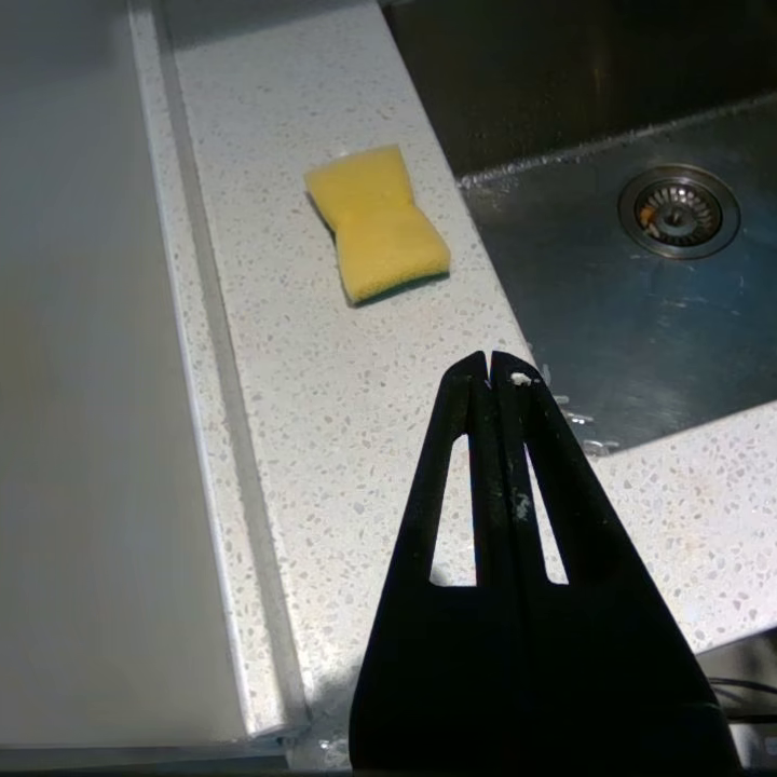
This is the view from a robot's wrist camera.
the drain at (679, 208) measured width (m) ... 0.12
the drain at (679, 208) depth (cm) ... 70
